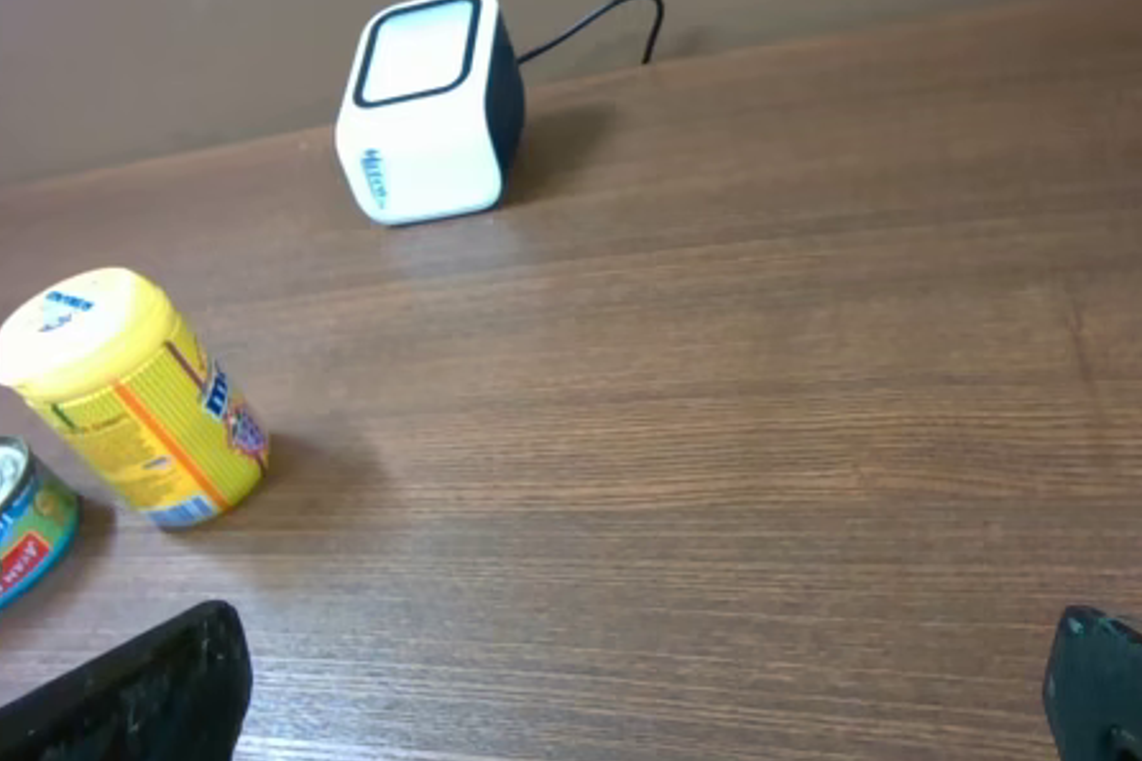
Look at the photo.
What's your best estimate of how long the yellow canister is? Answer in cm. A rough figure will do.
10 cm
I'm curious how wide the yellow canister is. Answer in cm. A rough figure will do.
6 cm
